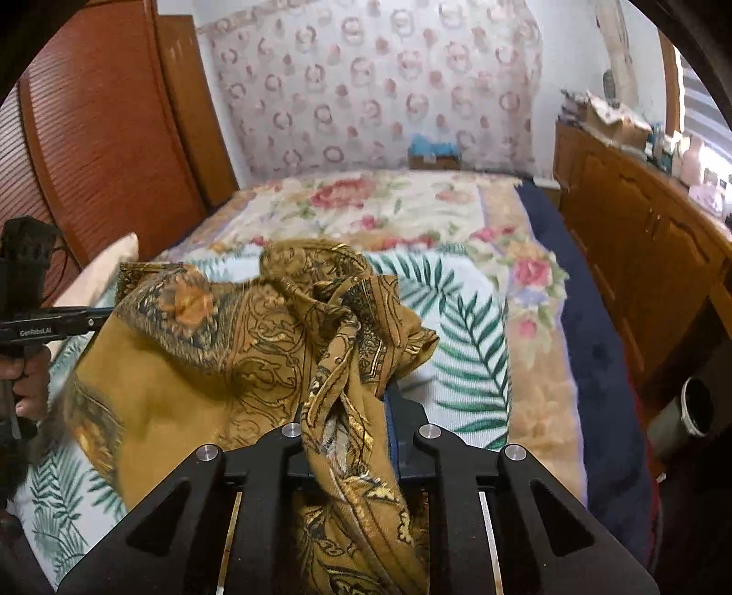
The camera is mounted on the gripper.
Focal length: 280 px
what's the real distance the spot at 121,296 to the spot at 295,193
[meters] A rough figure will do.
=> 1.15
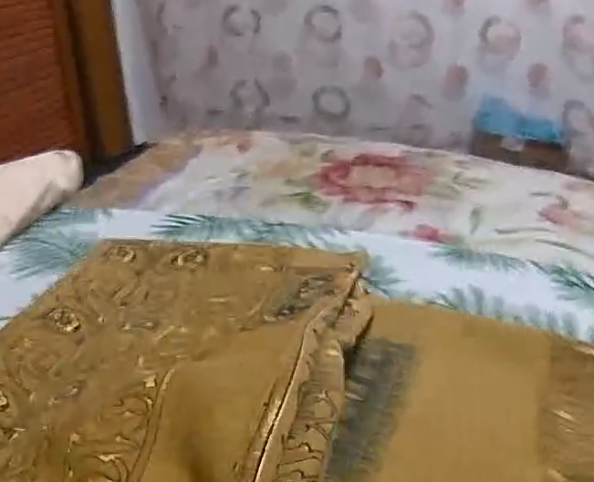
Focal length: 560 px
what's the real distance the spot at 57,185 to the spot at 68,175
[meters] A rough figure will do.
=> 0.02
